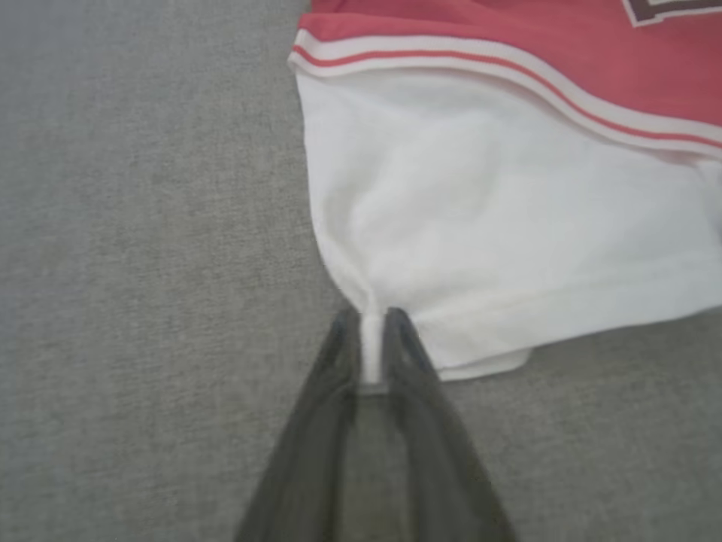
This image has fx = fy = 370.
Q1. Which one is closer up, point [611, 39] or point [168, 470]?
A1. Point [168, 470], I think.

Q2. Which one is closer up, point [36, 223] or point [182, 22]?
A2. Point [36, 223], I think.

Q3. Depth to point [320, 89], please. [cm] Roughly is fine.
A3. Estimated at 13 cm.

